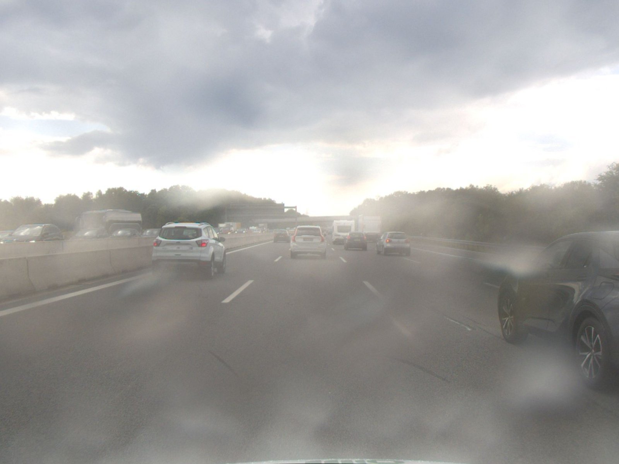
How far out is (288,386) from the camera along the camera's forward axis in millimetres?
6252

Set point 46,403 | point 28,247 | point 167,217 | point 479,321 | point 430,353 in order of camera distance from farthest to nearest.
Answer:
point 28,247 > point 167,217 > point 479,321 > point 430,353 > point 46,403

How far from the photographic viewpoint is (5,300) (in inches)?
528

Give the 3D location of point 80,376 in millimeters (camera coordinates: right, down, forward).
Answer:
(-2433, 1463, 6709)

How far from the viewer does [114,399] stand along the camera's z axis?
5.71m

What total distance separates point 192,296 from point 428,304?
5432mm

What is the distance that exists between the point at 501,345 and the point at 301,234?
23.9m

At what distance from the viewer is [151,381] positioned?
638cm

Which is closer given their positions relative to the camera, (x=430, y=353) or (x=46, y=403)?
(x=46, y=403)

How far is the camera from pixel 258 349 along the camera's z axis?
8.17 metres

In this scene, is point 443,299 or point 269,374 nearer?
point 269,374

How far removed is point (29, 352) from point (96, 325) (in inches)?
84.4

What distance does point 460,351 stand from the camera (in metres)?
7.97

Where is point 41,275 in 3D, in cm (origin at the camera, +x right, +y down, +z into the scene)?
(-659, 103, 1554)

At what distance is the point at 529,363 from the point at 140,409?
4469 millimetres

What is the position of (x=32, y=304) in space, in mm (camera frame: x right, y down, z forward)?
(-5560, 1388, 12650)

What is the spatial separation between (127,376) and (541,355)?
4.88 m

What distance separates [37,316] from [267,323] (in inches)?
162

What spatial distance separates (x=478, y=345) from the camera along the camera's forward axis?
8.50 metres

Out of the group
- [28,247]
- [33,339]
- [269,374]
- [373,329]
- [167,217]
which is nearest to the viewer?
[269,374]

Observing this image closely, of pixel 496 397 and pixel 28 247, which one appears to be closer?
pixel 496 397

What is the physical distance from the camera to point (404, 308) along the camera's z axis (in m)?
12.2

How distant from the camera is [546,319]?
7.46 metres
